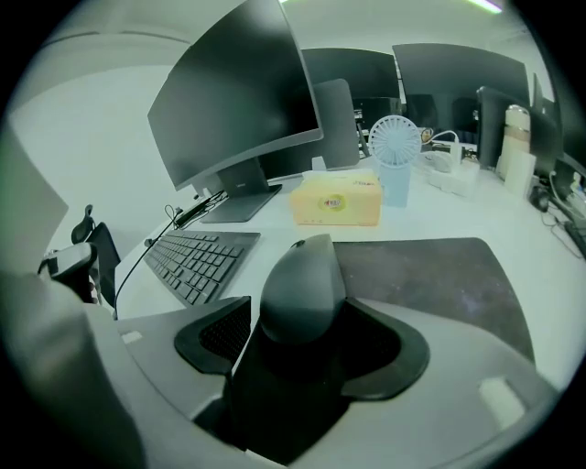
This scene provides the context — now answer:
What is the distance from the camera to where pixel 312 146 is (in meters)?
0.36

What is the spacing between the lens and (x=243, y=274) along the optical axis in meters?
0.17

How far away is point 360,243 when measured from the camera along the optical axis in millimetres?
150

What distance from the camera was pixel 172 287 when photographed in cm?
15.6

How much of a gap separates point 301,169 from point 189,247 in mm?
380

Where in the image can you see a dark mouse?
(302,283)

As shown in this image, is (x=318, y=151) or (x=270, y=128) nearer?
(x=270, y=128)

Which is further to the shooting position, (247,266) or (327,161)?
(327,161)

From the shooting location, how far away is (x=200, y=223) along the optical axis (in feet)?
1.23

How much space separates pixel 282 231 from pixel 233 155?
0.630 feet

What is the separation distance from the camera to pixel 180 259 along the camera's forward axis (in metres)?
0.21

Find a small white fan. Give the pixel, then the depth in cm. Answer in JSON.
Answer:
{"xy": [395, 146], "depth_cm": 14.2}

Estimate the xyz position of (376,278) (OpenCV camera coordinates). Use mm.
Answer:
(75, 42, 111)

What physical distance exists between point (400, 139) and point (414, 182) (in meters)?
0.15

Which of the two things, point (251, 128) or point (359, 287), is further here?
point (251, 128)

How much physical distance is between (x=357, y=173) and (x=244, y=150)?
8.21 inches

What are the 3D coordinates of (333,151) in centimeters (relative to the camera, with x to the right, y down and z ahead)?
(11.4, -22.9, 35.7)

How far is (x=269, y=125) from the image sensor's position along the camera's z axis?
194 mm

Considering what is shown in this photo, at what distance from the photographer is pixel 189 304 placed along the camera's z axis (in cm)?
13.0

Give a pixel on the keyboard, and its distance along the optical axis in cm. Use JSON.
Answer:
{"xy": [197, 261], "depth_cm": 18.9}
